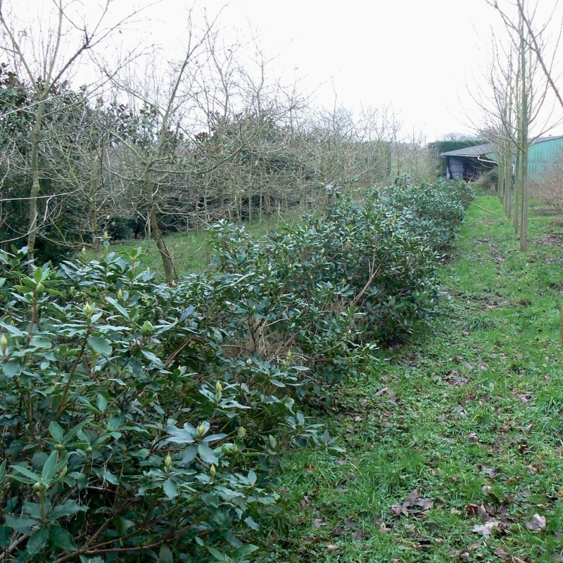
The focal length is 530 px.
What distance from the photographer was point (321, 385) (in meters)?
4.51

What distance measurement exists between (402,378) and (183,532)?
3673mm

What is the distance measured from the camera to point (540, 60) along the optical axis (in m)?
3.38

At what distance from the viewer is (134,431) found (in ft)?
7.82

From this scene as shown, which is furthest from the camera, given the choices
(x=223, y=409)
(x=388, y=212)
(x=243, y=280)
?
(x=388, y=212)

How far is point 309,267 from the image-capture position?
5473mm

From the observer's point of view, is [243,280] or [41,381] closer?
[41,381]

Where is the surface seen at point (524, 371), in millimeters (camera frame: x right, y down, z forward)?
(2465, 910, 5348)

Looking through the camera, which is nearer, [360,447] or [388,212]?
[360,447]

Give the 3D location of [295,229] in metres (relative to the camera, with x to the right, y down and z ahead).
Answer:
(0.18, -0.65, 6.52)

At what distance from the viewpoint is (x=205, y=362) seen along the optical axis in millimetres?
3326

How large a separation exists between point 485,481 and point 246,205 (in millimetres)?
15171

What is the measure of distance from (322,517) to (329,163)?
32.4ft

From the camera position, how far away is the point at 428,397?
5047 mm

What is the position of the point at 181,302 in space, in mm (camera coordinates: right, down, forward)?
(-627, 134, 3299)

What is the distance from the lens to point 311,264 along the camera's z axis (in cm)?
547

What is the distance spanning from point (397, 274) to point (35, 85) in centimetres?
445

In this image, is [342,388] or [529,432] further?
[342,388]

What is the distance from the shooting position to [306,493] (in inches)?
144

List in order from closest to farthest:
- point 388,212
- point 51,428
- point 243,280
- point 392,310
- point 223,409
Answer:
1. point 51,428
2. point 223,409
3. point 243,280
4. point 392,310
5. point 388,212

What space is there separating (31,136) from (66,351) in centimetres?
593

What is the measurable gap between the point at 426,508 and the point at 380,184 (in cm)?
1452

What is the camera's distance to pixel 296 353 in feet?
14.3
